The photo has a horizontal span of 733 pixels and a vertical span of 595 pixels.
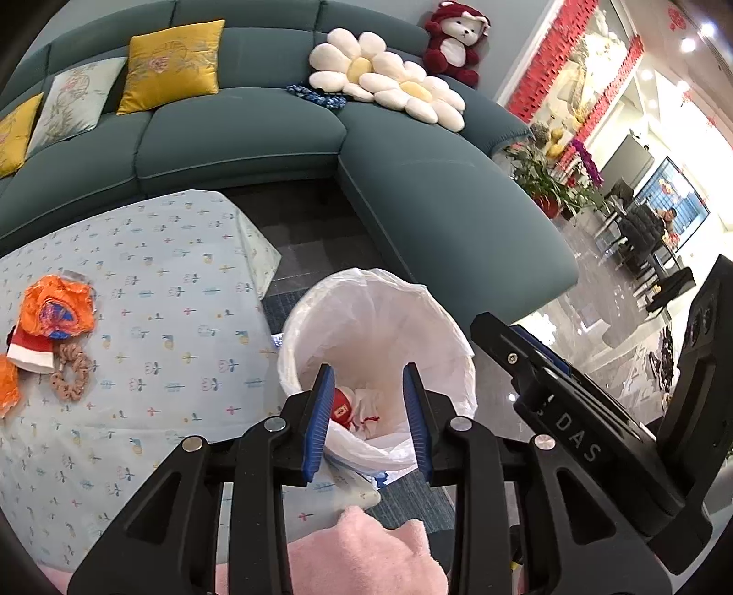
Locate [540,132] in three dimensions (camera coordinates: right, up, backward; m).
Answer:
(1.341, 1.284, -1.602)

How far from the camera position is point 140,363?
0.25 meters

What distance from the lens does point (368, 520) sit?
0.798 feet

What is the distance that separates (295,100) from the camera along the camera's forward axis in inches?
33.35

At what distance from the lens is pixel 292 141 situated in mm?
778

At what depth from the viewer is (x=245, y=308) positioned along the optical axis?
0.33 metres

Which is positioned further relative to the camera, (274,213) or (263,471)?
(274,213)

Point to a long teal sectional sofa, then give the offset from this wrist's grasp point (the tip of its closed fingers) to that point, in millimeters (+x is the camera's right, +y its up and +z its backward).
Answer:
(274,137), offset (-289, 535, -613)

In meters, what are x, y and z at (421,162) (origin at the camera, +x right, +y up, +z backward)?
(0.166, 0.412, -0.783)

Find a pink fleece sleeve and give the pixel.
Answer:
[366,558]

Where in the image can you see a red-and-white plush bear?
(453, 44)

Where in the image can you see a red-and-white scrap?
[29, 350]

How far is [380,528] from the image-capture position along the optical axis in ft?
0.79

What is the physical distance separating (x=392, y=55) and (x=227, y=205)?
128.3 cm

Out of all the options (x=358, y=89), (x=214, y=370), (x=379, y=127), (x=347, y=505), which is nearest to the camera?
(x=347, y=505)

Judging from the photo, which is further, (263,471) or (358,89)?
(358,89)

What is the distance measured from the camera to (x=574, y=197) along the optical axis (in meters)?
1.98

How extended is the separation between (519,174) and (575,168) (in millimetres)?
1127

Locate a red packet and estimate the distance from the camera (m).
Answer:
(341,404), 0.446 m

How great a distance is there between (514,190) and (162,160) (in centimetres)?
121.0

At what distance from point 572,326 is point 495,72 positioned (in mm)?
1744

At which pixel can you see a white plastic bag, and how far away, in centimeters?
(439, 333), 41.1 centimeters

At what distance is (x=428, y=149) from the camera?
85.2cm
